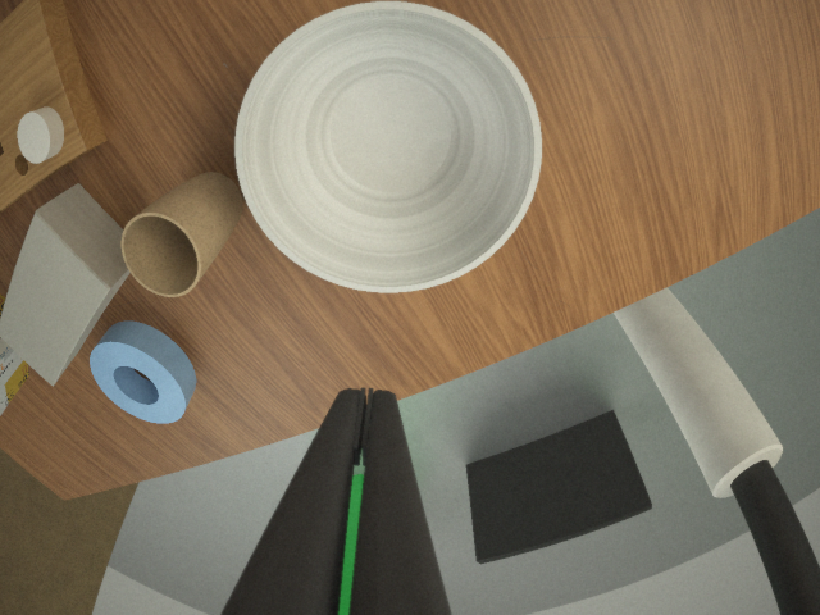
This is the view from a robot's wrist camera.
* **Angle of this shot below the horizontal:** 55°
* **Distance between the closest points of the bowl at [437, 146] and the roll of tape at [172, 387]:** 120 millimeters
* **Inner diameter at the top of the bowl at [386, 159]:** 88 millimeters
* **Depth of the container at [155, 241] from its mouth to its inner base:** 47 millimeters
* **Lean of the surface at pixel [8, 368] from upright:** 0°
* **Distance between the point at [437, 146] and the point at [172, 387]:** 187 millimeters
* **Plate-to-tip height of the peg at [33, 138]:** 10 millimeters
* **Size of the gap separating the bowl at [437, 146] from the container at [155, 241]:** 19 millimeters
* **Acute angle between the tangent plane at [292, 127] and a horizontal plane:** 55°
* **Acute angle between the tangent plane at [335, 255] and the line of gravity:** 26°
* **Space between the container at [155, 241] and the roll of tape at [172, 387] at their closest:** 75 millimeters
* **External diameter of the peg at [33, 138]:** 23 millimeters
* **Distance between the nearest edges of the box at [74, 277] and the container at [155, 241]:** 34 millimeters
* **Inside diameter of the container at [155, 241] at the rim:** 31 millimeters
